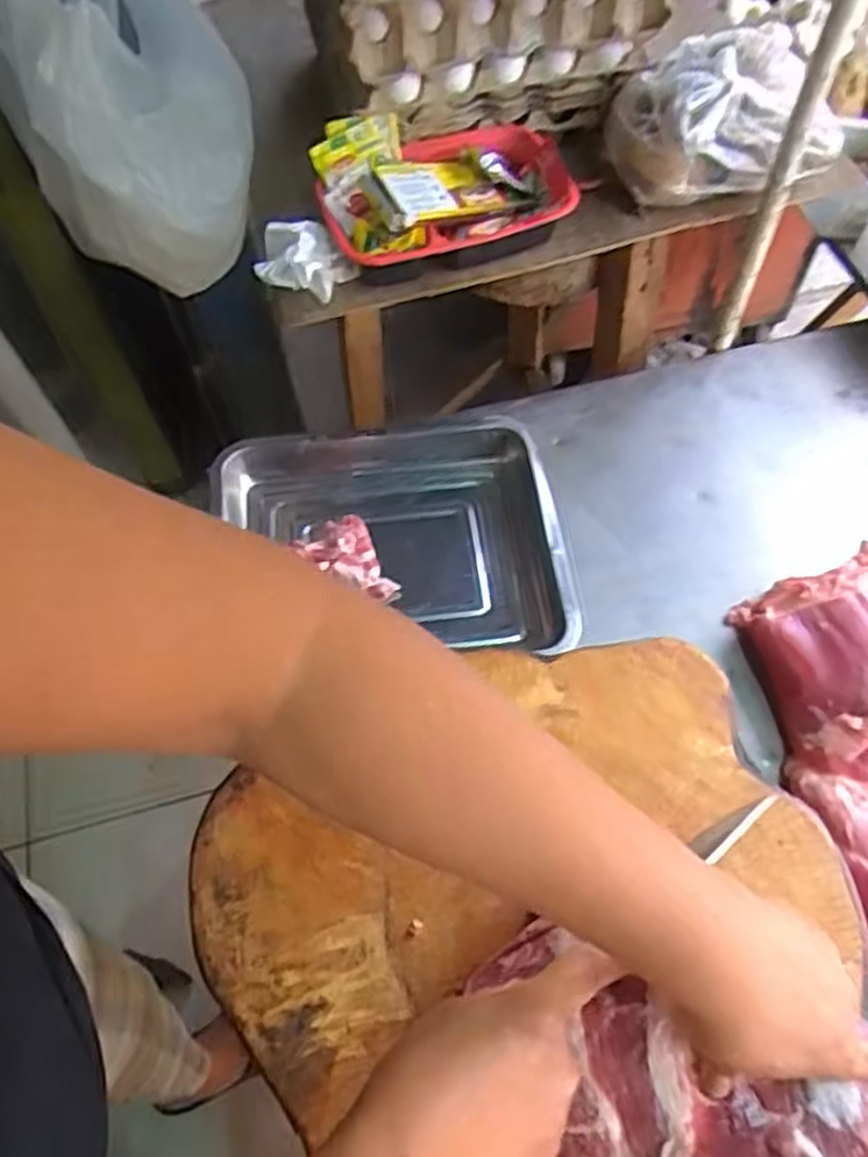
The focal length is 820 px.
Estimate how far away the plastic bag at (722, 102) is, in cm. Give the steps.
Edges: (607, 159), (830, 109)
True span ≈ 20.0 cm
Span in pixels = √((830 − 607)² + (159 − 109)²) = 229 px
Depth = focal length × true span ÷ span in pixels = 820 × 20.0 ÷ 229 = 71.6 cm
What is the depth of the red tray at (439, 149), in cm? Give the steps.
Edges: (323, 223), (565, 163)
True span ≈ 22.3 cm
Span in pixels = √((565 − 323)² + (223 − 163)²) = 249 px
Depth = focal length × true span ÷ span in pixels = 820 × 22.3 ÷ 249 = 73.4 cm
